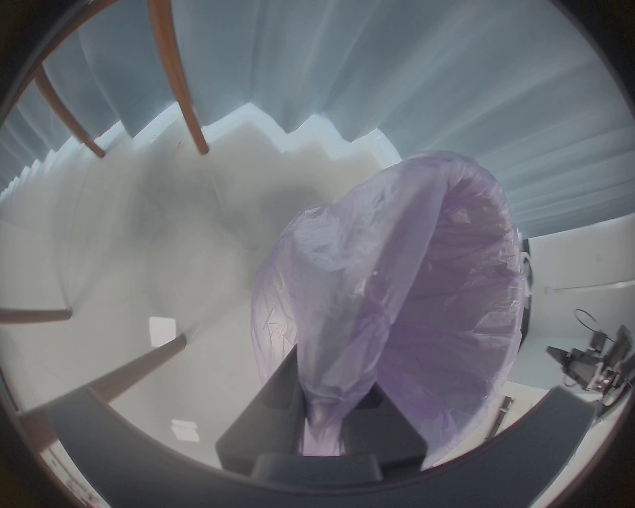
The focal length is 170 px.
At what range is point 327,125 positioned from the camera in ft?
1.280

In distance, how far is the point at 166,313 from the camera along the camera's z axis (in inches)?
10.19

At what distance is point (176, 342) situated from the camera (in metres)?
0.243

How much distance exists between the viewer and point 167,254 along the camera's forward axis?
27.1cm

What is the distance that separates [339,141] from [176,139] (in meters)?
0.419

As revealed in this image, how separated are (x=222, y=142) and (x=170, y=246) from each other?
0.864 ft

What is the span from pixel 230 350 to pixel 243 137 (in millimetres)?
482

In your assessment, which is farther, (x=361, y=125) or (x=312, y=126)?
(x=312, y=126)

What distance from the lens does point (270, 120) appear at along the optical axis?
359mm

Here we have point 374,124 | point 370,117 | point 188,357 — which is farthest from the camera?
point 374,124

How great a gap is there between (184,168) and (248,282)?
0.294m

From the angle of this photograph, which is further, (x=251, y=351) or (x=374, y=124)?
(x=374, y=124)

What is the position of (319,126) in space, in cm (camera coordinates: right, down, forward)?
(0.4, -35.7, 40.9)

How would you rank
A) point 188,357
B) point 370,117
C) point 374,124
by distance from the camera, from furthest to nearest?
point 374,124, point 370,117, point 188,357

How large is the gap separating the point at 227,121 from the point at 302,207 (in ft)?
0.992

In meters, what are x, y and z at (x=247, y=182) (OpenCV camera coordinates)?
(-0.153, -0.157, 0.340)

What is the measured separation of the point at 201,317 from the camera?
28.4 cm

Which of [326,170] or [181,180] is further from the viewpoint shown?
[326,170]

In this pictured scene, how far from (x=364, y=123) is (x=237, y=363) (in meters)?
0.609

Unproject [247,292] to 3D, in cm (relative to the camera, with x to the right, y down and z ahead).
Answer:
(-13.9, 7.5, 32.0)

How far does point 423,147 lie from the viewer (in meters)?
0.381

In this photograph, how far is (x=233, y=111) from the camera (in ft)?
1.071

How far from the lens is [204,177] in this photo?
309 mm
